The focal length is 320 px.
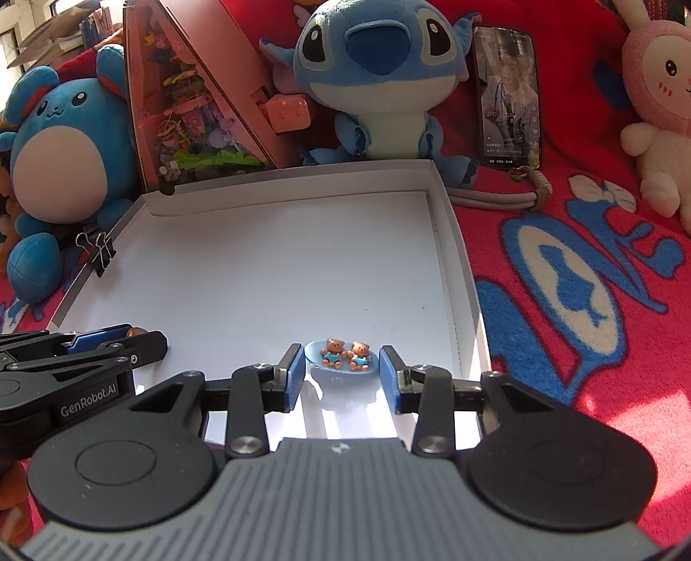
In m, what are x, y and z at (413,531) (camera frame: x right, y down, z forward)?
(0.011, 0.038, 0.035)

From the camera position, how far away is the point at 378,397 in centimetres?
15.9

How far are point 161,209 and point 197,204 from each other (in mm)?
50

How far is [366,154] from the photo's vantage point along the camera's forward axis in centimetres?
26.4

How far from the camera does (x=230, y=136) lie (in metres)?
0.263

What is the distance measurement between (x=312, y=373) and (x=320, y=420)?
0.028 metres

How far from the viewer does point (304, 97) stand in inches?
10.33

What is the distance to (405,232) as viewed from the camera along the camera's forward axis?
0.788 ft

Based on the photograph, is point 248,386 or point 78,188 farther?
point 78,188

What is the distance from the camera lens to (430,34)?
187 millimetres

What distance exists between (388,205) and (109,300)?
0.260 m

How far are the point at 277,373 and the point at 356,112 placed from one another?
0.741ft

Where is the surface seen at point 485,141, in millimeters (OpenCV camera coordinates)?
(153, -141, 296)

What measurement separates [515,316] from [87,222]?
18.09 inches

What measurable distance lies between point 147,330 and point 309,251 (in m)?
0.138

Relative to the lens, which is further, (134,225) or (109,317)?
(134,225)

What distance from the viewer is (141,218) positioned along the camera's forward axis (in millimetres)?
293

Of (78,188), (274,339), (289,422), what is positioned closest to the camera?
(289,422)

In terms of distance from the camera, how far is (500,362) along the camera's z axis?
0.162m

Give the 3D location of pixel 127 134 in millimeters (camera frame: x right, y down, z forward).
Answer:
(-236, -154, 274)

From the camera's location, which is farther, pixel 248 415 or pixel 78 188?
pixel 78 188

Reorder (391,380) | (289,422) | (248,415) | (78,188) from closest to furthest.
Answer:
(248,415), (391,380), (289,422), (78,188)

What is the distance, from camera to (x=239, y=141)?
265mm
